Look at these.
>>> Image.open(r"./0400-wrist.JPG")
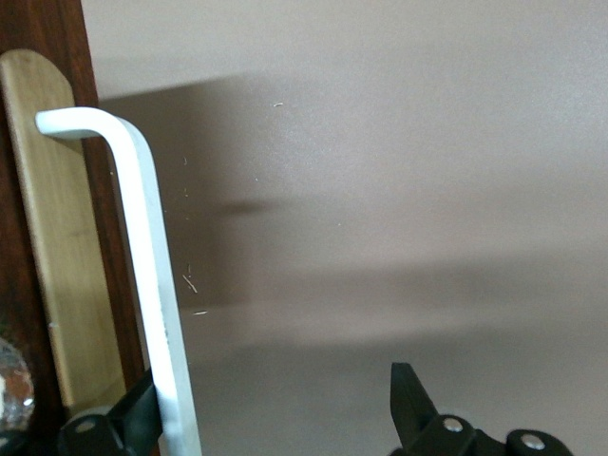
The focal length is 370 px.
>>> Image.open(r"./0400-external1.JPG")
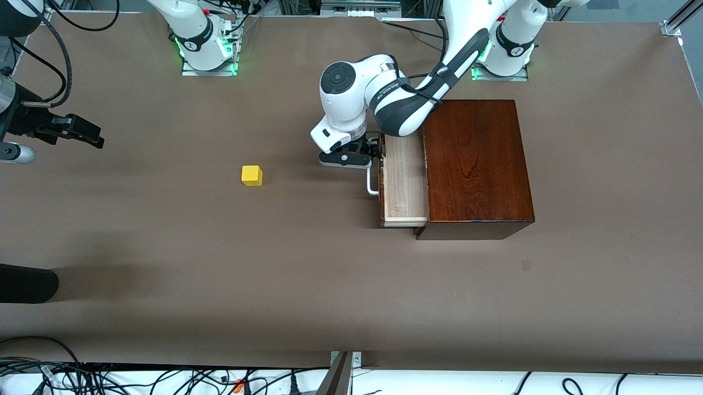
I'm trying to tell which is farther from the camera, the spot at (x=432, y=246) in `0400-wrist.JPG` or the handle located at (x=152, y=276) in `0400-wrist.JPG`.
The spot at (x=432, y=246) in `0400-wrist.JPG`
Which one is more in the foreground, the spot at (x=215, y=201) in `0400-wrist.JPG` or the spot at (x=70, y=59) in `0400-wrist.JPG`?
The spot at (x=70, y=59) in `0400-wrist.JPG`
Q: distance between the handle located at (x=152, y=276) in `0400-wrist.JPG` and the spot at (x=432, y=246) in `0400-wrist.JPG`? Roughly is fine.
20 cm
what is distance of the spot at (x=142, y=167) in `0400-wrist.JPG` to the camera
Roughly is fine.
12 cm
